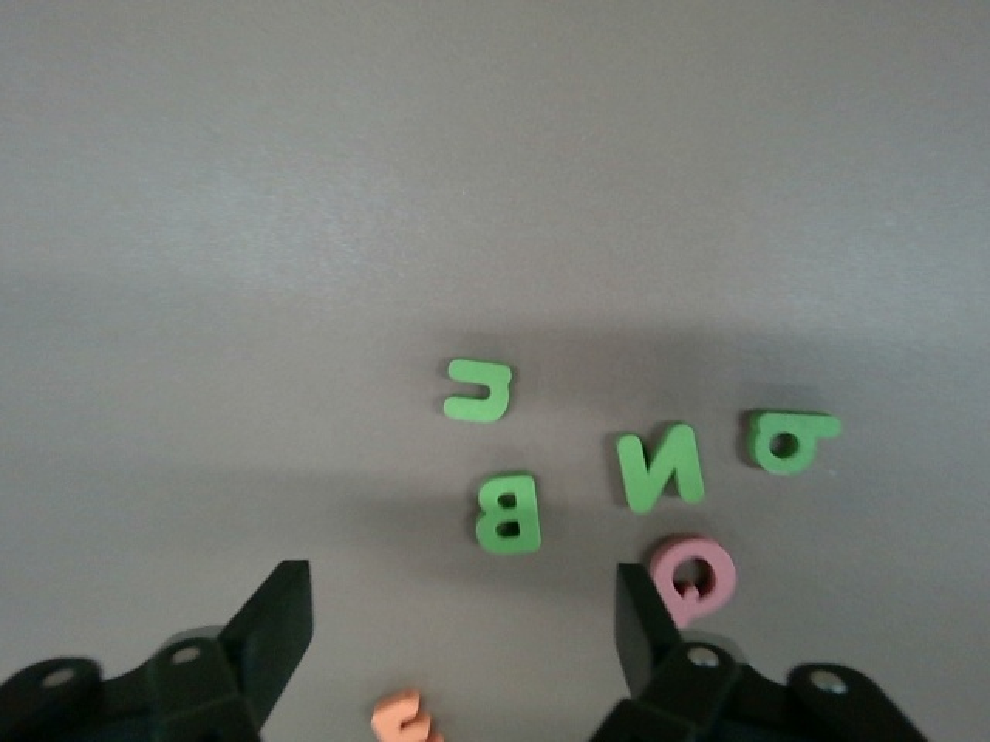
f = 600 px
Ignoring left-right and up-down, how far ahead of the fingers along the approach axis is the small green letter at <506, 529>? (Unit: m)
around 0.078 m
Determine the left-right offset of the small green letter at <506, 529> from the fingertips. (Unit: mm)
13 mm right
